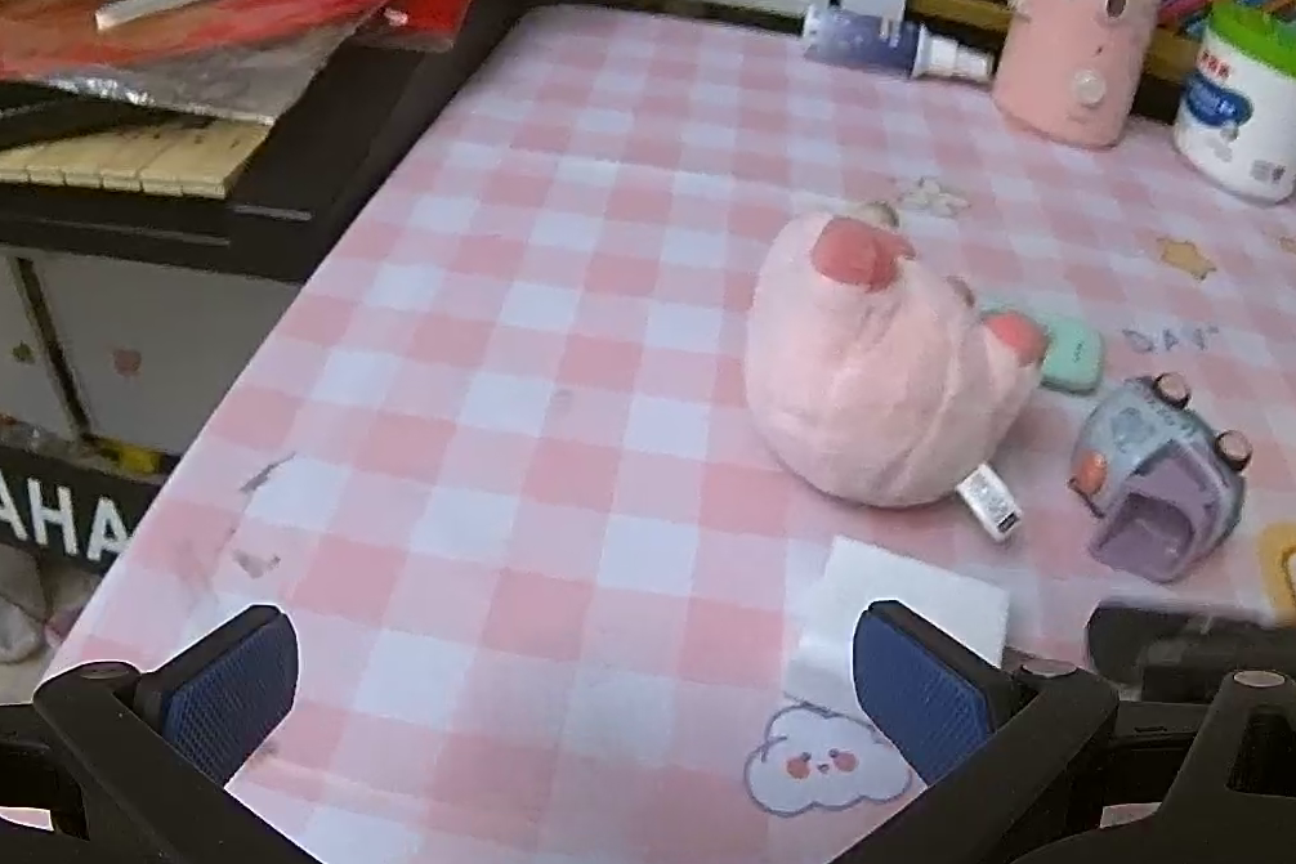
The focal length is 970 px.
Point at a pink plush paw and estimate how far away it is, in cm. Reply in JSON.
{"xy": [885, 372], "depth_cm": 24.8}
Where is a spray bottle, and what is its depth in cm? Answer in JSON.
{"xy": [885, 44], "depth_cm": 54.5}
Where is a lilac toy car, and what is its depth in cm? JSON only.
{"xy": [1156, 488], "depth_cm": 25.8}
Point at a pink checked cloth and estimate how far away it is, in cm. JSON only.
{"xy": [524, 321], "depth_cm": 35.6}
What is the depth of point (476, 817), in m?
0.21
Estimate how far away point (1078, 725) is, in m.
0.08
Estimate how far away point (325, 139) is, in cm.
42.5
